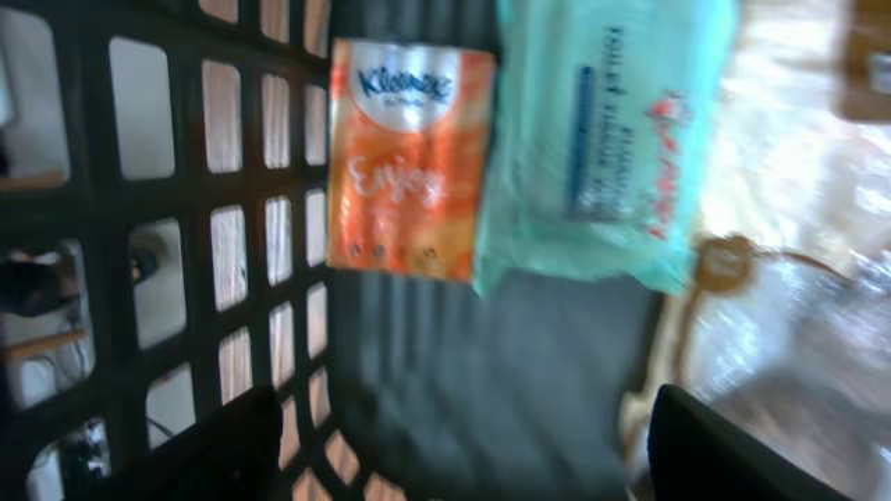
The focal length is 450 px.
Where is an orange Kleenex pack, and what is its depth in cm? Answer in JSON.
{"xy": [409, 89], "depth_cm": 14.5}
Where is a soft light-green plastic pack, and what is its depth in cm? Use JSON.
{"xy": [614, 61], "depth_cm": 13.4}
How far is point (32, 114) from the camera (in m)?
0.070
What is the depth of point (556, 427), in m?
0.191
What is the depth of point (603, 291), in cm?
17.6
